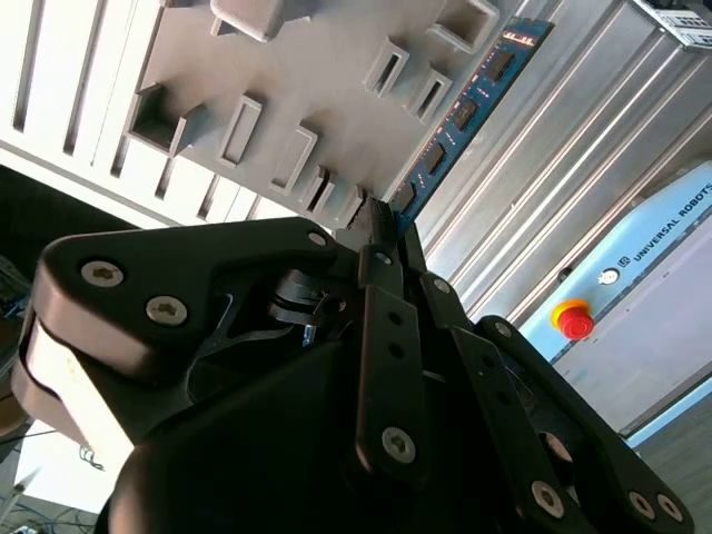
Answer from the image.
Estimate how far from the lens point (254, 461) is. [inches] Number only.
2.4
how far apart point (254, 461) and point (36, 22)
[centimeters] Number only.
39.2
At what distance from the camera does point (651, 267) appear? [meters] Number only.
0.387
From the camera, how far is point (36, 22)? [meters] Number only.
0.317
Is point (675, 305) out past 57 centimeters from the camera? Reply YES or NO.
NO.
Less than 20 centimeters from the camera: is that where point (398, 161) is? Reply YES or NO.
NO.
